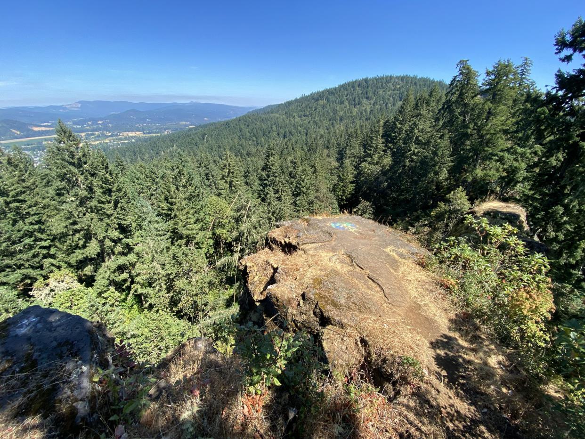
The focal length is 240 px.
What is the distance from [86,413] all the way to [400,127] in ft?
166

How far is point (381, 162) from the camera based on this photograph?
33.8 m

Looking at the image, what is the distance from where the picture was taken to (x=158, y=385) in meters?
3.05

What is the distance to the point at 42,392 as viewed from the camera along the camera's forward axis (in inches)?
86.1

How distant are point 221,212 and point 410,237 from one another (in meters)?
19.7

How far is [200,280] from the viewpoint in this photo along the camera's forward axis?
16.9 meters

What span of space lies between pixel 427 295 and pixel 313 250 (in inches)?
135

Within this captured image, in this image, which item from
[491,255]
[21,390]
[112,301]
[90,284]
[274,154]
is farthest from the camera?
[274,154]

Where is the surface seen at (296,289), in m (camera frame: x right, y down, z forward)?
(0.11, 1.84, 6.24)

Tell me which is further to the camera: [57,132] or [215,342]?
[57,132]

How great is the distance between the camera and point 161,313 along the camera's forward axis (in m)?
15.7

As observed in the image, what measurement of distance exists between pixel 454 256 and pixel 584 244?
8.04m

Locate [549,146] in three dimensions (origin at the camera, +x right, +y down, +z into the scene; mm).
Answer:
(10757, -3041, 9891)

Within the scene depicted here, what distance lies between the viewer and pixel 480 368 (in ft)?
13.1

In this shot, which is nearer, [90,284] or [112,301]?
[112,301]

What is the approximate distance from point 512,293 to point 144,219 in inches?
1123

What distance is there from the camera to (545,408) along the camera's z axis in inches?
123

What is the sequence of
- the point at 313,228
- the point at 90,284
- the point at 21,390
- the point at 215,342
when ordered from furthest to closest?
the point at 90,284 → the point at 313,228 → the point at 215,342 → the point at 21,390

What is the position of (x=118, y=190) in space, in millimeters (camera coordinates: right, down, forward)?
(-17934, -2993, 24453)

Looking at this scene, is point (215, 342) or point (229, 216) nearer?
point (215, 342)

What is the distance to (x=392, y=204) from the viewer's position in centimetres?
3070

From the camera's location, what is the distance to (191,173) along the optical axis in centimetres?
4478

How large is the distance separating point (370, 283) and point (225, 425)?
4.62m
